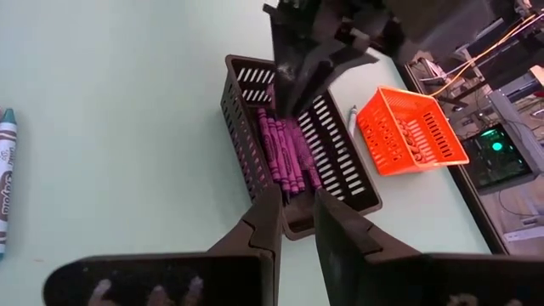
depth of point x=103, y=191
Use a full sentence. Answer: The camera sees point x=103, y=191 at a depth of 17.7 centimetres.
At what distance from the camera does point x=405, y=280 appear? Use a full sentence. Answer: The scene depth at point x=405, y=280 is 4.4 centimetres.
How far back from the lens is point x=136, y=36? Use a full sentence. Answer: Looking through the camera, point x=136, y=36 is about 24.9 centimetres away.
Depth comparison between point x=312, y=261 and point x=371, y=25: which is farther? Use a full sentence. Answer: Between point x=312, y=261 and point x=371, y=25, the more distant from the lens is point x=312, y=261.
